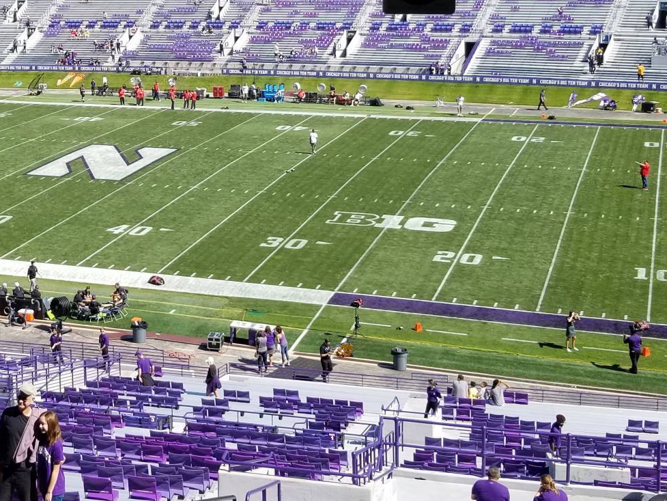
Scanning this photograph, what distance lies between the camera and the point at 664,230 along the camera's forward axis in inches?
1380

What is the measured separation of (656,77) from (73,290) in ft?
123

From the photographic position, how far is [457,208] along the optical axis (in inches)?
1454

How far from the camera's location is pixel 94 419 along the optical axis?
59.7 ft

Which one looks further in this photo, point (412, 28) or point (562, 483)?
point (412, 28)

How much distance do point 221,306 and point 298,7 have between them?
44925 millimetres

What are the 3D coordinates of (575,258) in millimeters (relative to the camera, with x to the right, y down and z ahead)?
(5827, 117, 32419)

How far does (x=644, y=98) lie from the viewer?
55.7 m

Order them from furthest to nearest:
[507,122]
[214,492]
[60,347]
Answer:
[507,122] → [60,347] → [214,492]

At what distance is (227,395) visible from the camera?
2125 cm

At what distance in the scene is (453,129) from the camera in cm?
4940

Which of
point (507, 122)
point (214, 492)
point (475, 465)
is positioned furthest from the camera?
point (507, 122)

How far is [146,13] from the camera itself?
71.8 metres

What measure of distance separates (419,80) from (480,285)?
3110 centimetres

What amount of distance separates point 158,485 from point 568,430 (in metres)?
8.53

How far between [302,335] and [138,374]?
4.57 meters

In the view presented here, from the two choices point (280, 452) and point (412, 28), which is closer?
point (280, 452)

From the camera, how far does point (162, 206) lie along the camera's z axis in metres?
36.3

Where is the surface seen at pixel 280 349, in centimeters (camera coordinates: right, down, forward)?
(-105, 192, 2514)

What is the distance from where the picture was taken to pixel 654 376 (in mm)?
24962

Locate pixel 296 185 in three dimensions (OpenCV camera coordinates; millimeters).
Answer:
(-1147, -2004, 39339)

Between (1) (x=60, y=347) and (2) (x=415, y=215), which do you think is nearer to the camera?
(1) (x=60, y=347)

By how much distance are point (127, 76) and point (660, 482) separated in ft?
162
